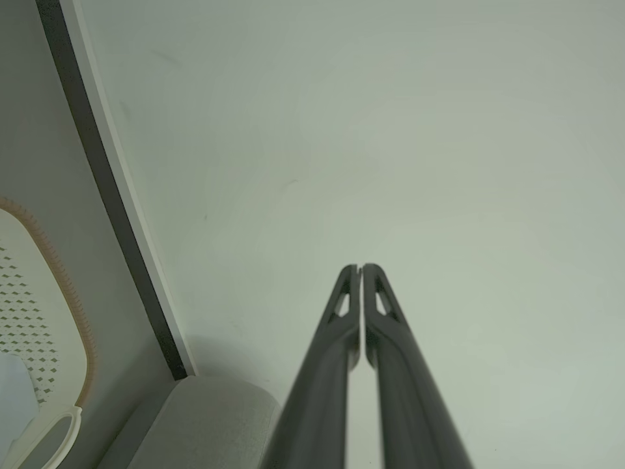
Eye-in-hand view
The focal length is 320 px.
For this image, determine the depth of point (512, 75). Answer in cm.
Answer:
~47.8cm.
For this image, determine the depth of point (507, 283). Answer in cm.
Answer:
~64.0cm.
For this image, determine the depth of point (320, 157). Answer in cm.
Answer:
~57.9cm.
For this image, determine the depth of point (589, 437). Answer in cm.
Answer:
~81.8cm.
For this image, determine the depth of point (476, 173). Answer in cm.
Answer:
~55.3cm.
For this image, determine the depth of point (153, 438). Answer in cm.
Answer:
~60.9cm.
